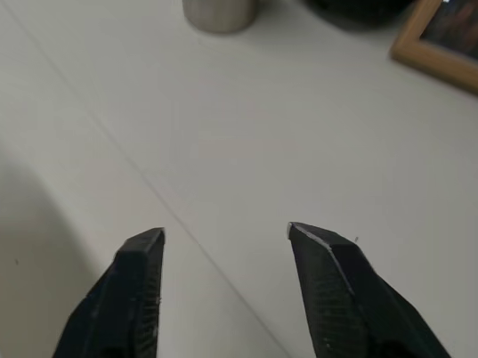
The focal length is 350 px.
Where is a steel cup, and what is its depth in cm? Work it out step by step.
Location: (220, 6)
Edges: (183, 11), (257, 11)
Span in the image = 257 - 183 = 74 px
True span ~ 6.8 cm
Depth = focal length * true span / span in the image = 350 * 6.8 / 74 = 32.2 cm
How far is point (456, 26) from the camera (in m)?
0.274
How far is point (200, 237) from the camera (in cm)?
22.5
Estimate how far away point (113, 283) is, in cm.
6.9
